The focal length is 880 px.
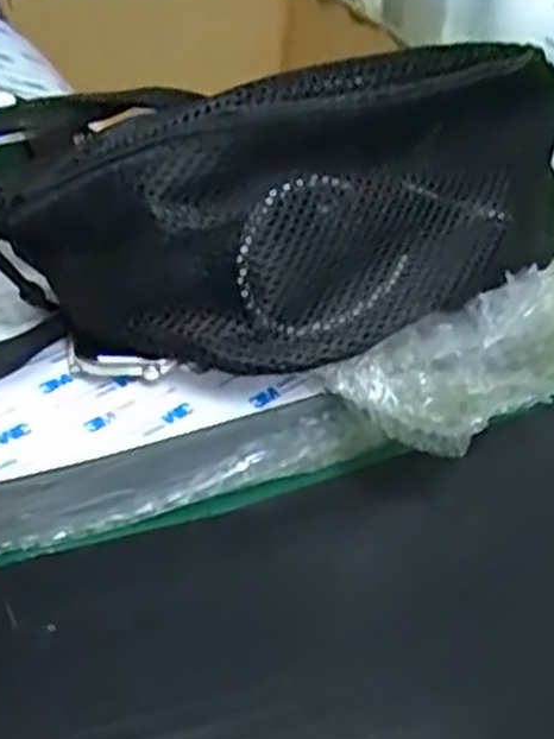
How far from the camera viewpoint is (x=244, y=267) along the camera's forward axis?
1.028ft

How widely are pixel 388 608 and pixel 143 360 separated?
0.132m

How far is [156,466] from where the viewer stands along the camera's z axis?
12.74 inches

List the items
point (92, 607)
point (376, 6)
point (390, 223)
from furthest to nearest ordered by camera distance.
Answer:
point (376, 6), point (390, 223), point (92, 607)

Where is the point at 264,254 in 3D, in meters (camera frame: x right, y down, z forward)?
(-0.004, -0.040, 0.315)

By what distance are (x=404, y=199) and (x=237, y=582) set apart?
0.159 m

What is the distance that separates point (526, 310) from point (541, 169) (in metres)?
0.087

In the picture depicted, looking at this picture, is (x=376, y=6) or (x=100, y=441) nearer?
(x=100, y=441)

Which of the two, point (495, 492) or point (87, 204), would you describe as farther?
point (495, 492)

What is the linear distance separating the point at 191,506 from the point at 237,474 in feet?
0.072

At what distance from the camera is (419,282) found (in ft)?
1.119

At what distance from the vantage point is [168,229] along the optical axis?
1.007 feet

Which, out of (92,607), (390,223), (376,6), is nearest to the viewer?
(92,607)

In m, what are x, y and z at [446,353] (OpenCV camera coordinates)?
(0.069, -0.006, 0.357)

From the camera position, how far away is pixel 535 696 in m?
0.320

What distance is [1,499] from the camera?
0.300 m

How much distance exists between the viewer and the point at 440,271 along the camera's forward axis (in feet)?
1.129

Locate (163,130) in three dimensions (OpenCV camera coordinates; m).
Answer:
(-0.039, -0.081, 0.309)

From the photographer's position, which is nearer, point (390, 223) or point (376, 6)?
point (390, 223)

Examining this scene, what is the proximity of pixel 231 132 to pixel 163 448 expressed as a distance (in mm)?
113

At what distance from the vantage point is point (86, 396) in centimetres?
33.4

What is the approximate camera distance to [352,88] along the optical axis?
329mm

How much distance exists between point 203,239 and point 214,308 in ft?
0.082
